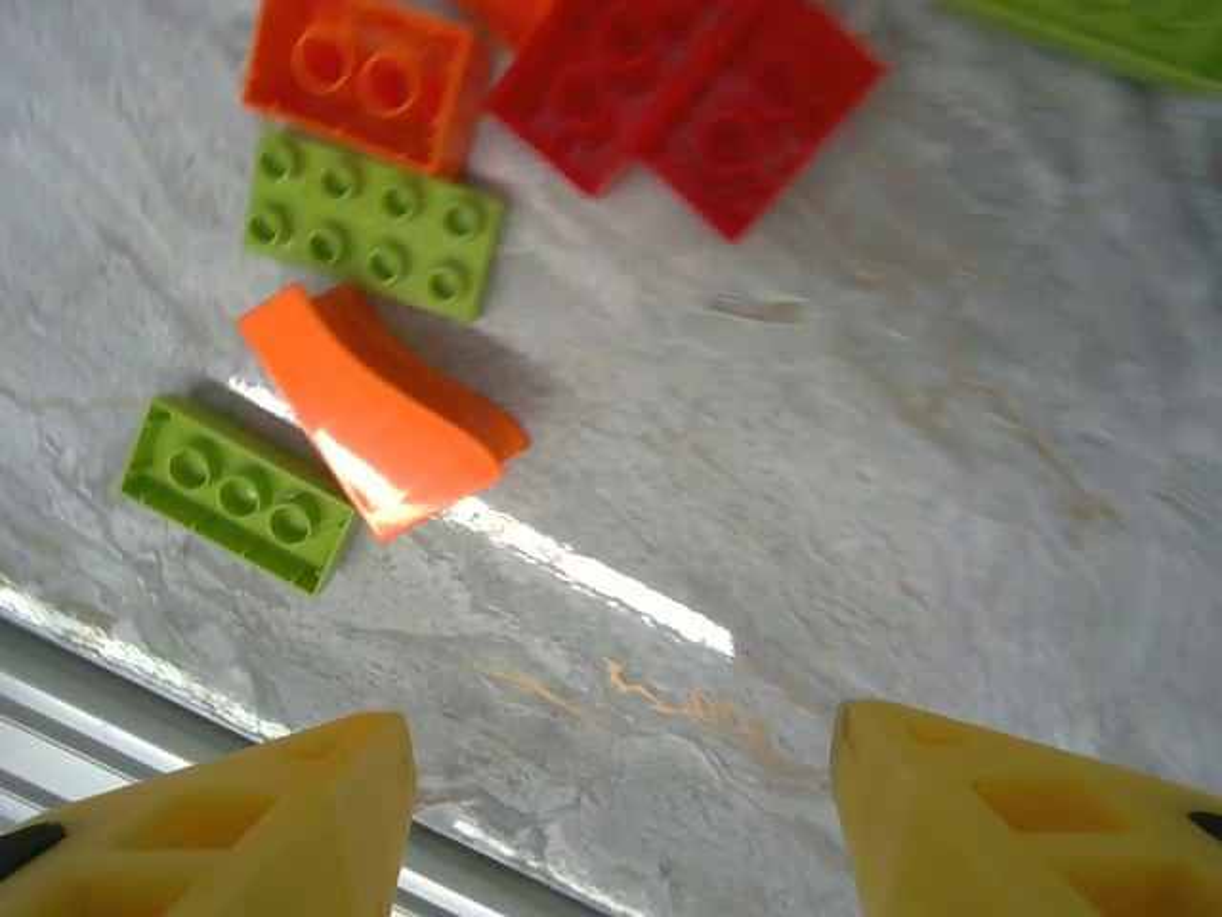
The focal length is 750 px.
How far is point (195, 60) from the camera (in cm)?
19.0
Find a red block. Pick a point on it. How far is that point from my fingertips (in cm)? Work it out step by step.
Where the fingertips would meet: at (621, 741), depth ≈ 9.3 cm
Red block: at (795, 75), depth ≈ 15.8 cm
Ahead = object depth - fingertip depth = 15.8 - 9.3 = 6.5 cm
Right of the fingertips ≈ 3.8 cm
Down from the fingertips ≈ -11.8 cm
Distance = sqrt(ahead^2 + right^2 + down^2) = sqrt(6.5^2 + 3.8^2 + (-11.8)^2) = 14.0 cm
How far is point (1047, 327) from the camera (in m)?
0.188
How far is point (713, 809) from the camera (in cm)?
23.4
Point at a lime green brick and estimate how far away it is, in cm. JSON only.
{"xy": [210, 476], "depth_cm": 20.7}
